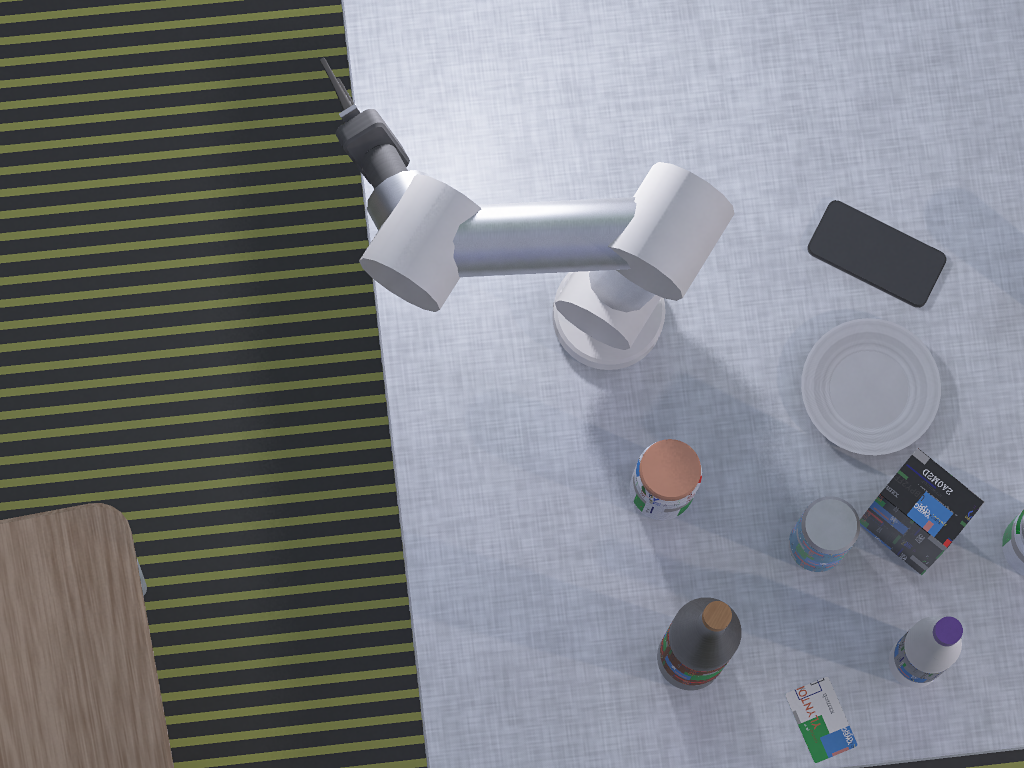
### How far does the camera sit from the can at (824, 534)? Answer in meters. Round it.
3.8 m

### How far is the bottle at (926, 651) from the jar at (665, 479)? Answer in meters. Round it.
0.3 m

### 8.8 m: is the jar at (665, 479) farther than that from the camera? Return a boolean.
False

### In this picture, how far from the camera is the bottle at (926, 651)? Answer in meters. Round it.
3.7 m

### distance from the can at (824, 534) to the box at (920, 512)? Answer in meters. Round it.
0.1 m

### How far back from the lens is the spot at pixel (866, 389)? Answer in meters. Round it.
4.0 m

